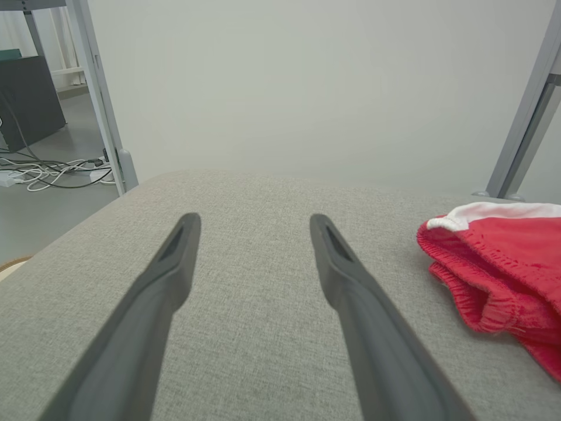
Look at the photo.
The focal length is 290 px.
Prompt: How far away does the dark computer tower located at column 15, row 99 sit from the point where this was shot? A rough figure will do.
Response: about 133 centimetres

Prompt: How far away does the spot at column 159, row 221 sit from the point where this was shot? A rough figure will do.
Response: about 31 centimetres

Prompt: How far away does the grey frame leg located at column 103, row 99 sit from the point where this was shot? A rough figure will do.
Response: about 77 centimetres

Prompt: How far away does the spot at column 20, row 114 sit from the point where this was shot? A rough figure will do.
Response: about 137 centimetres

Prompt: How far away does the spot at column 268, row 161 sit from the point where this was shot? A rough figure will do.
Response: about 74 centimetres

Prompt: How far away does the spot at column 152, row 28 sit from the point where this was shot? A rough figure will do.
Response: about 63 centimetres

